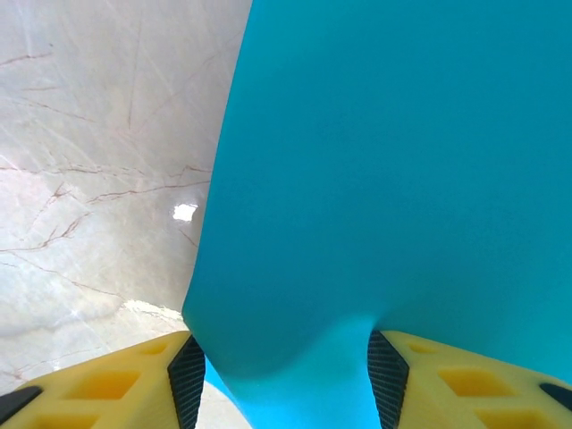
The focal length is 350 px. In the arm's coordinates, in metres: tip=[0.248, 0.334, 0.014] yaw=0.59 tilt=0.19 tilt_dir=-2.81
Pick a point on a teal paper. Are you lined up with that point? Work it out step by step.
Teal paper: pixel (391, 185)
Where the gripper would land: (287, 345)
Offset right in the image ≈ 0.022 m
Offset up in the image ≈ 0.045 m
Image right, in the arm's axes = (cos(yaw), sin(yaw)) = (cos(0.59), sin(0.59)) = (0.831, 0.556)
Image up, in the arm's axes = (-sin(yaw), cos(yaw)) = (-0.556, 0.831)
Move = offset right × image right + offset up × image up = 0.022 × (0.831, 0.556) + 0.045 × (-0.556, 0.831) = (-0.007, 0.050) m
Goal = tip + move = (0.248, 0.334) + (-0.007, 0.050) = (0.241, 0.384) m
Length of the move = √((-0.007)² + 0.050²) = 0.050 m
Lined up (within 0.02 m)? 0.050 ≥ 0.02, so no
